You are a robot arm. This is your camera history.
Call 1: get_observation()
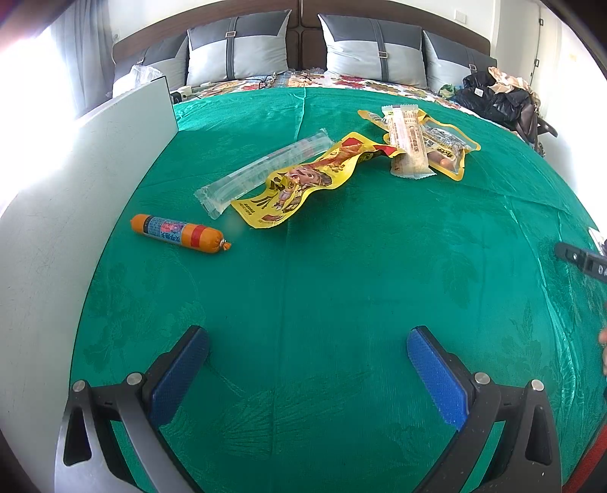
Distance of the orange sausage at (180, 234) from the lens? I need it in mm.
Approximately 136 mm.
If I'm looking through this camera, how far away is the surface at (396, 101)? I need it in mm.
Approximately 373 mm.
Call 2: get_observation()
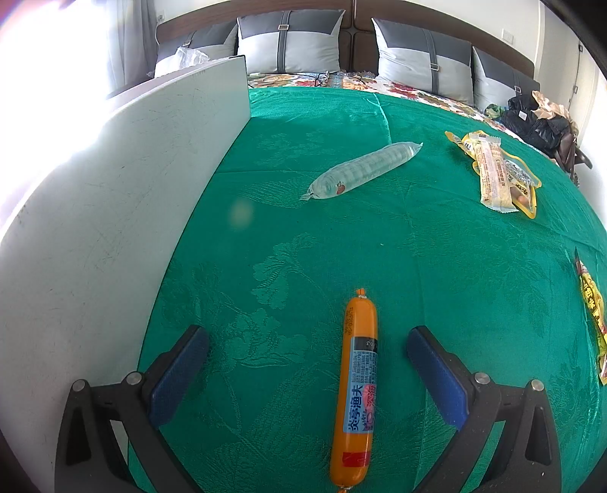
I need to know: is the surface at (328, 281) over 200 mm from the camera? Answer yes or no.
No.
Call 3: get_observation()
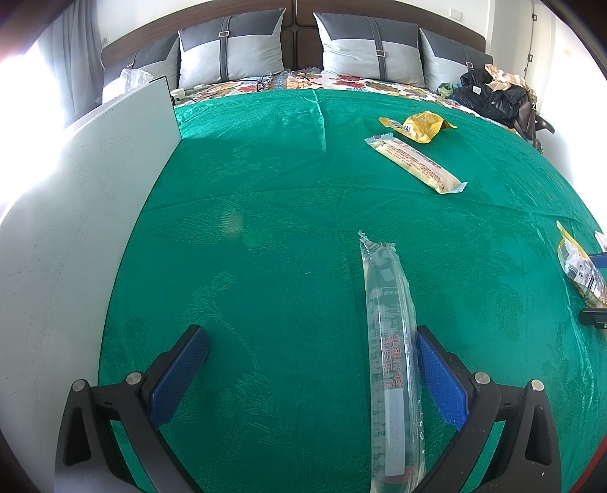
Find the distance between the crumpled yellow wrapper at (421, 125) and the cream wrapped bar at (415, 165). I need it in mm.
Approximately 113 mm.
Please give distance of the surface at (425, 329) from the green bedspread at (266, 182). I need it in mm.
Approximately 159 mm.
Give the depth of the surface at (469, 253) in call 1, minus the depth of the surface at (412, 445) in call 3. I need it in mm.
69 mm.
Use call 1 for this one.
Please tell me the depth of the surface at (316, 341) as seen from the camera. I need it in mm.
Approximately 110 mm.
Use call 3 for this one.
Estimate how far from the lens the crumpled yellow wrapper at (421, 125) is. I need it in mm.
Approximately 241 mm.
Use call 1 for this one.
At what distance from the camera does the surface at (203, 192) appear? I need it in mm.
Approximately 160 mm.
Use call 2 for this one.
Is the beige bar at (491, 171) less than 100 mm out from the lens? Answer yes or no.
No.
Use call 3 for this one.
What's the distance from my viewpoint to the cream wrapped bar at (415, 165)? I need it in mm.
Approximately 188 mm.
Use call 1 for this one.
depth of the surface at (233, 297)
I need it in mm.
Approximately 125 mm.
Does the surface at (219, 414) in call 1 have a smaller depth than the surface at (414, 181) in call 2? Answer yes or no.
Yes.
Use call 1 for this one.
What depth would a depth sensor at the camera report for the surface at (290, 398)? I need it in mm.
Approximately 93 mm.
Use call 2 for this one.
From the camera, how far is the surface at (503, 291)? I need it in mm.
Approximately 121 mm.
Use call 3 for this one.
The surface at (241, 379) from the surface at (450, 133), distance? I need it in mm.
Approximately 411 mm.
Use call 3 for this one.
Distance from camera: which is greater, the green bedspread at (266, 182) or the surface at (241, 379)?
The green bedspread at (266, 182).
